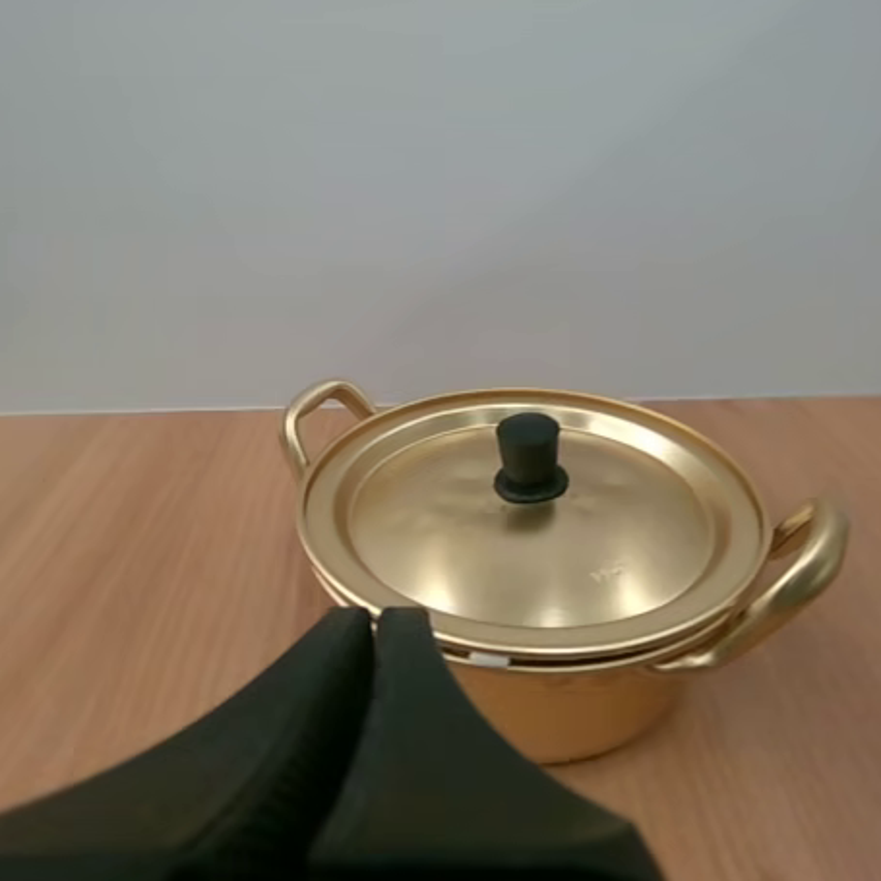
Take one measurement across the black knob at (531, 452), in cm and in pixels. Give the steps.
Physical span ≈ 3.1 cm
Edges: (531, 413), (531, 502)
Span in pixels = 502 - 413 = 89 px
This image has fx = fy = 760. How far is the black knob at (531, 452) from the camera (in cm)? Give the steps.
Depth = focal length · physical span / span in pixels = 760 · 3.1 / 89 = 26.5 cm
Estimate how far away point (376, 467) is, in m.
0.290
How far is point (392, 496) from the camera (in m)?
0.275
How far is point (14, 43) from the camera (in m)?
0.385
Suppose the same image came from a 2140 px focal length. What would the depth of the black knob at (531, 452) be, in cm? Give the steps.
Depth = focal length · physical span / span in pixels = 2140 · 3.1 / 89 = 74.5 cm
